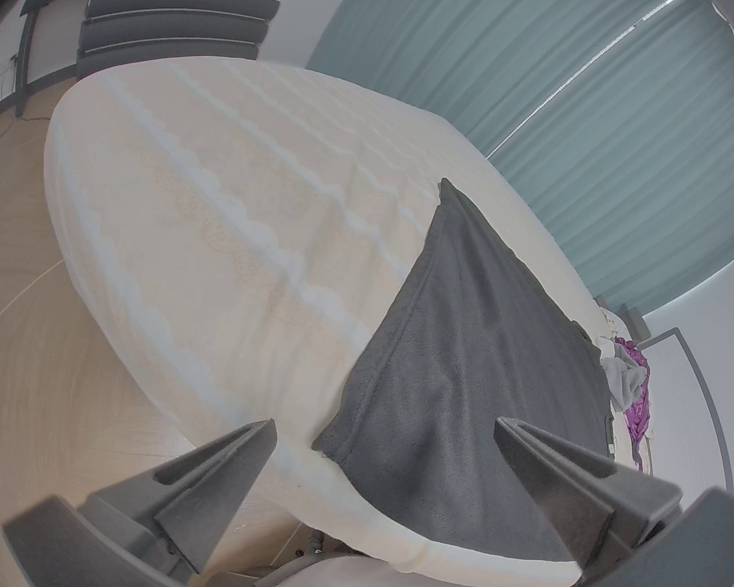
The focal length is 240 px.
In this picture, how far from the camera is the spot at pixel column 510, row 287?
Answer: 28.1 centimeters
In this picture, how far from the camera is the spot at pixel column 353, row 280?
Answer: 15.7 centimeters
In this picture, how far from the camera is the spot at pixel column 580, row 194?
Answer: 111.8 centimeters
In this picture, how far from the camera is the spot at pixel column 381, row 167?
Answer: 27.2 centimeters
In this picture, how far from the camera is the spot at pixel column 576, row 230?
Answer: 123.6 centimeters
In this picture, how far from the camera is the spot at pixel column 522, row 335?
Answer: 24.1 centimeters
